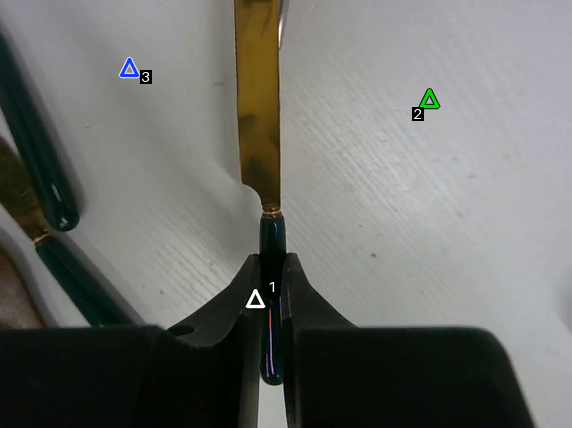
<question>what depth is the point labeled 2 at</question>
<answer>16.4 centimetres.</answer>
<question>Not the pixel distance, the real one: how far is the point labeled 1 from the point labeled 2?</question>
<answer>12.7 centimetres.</answer>
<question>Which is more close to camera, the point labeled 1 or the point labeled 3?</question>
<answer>The point labeled 1.</answer>
